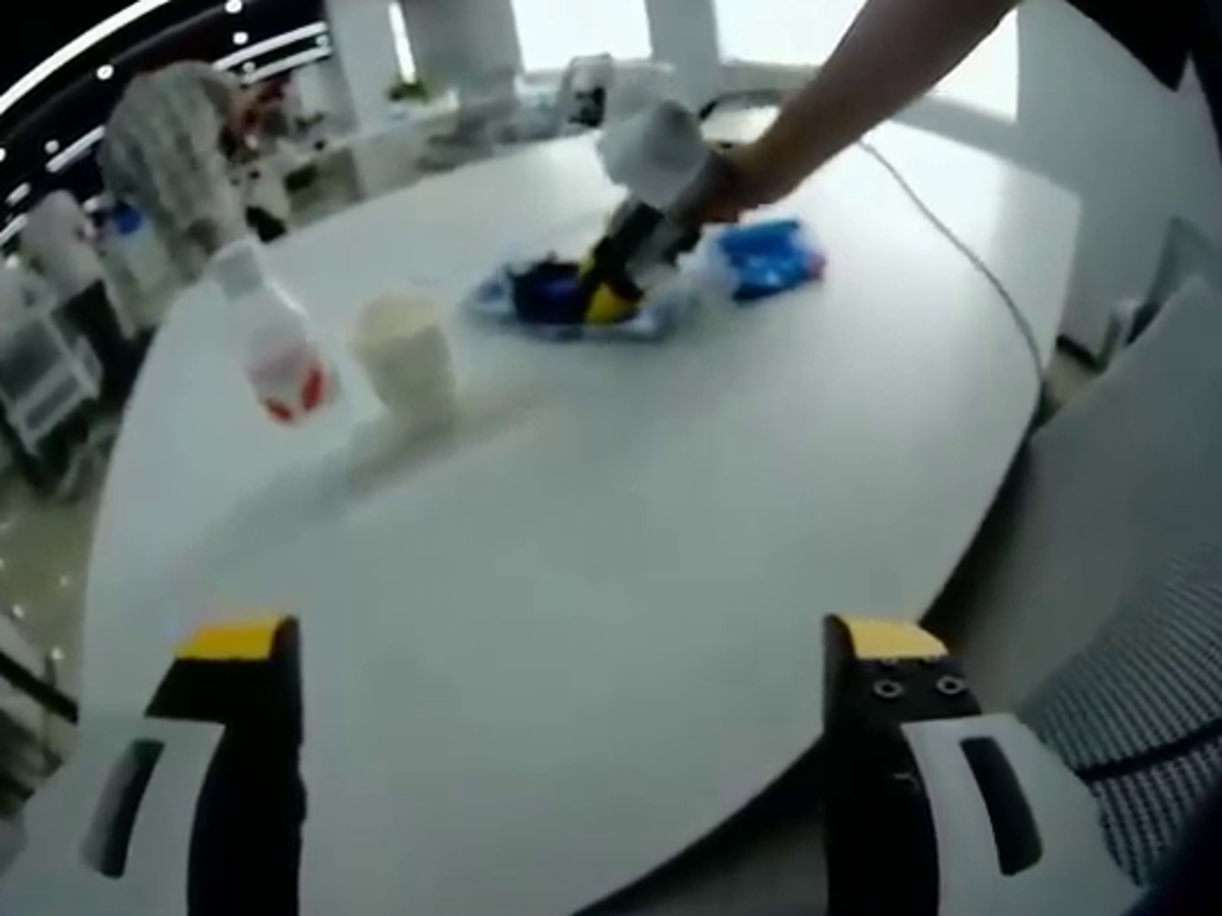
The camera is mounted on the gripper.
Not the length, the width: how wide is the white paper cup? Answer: Looks like 2.2 in.
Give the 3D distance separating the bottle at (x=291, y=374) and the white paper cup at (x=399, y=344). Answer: 2.8 in
